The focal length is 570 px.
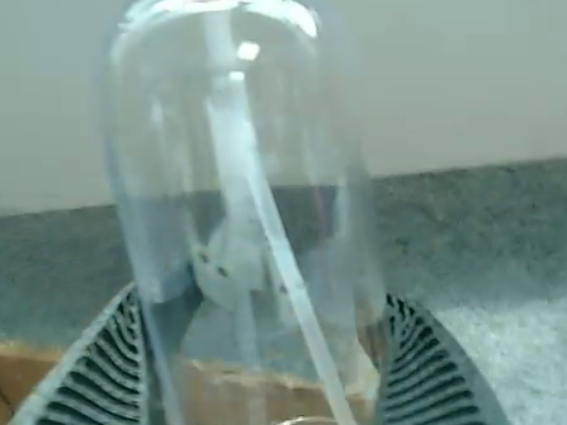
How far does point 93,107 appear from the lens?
0.316m

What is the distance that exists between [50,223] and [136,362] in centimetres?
24.4

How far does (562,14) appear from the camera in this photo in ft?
0.909

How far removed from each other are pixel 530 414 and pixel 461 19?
0.187 metres

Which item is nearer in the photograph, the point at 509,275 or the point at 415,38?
the point at 509,275

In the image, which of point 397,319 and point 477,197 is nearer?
point 397,319

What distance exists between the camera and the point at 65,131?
325mm

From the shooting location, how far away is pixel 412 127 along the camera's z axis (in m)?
0.315

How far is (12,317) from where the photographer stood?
273 millimetres

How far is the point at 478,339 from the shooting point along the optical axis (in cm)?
21.9

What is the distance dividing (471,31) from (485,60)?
18mm

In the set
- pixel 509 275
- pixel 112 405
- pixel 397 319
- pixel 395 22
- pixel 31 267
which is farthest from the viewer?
pixel 31 267

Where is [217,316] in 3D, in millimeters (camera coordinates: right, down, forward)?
(-14, 22, 126)

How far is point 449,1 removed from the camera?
277 mm

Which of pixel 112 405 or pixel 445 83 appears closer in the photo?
pixel 112 405

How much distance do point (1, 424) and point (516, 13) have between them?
0.927 feet

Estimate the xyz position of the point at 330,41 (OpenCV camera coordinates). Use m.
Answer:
(0.024, -0.088, 0.290)

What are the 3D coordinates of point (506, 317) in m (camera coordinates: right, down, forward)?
(0.088, 0.041, 0.226)

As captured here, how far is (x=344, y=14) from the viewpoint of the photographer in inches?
11.11

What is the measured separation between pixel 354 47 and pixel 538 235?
0.129 metres

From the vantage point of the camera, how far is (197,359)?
0.416ft

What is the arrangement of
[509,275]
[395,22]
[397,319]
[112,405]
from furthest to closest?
[395,22] > [509,275] > [397,319] > [112,405]

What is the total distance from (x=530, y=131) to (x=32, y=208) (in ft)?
0.972
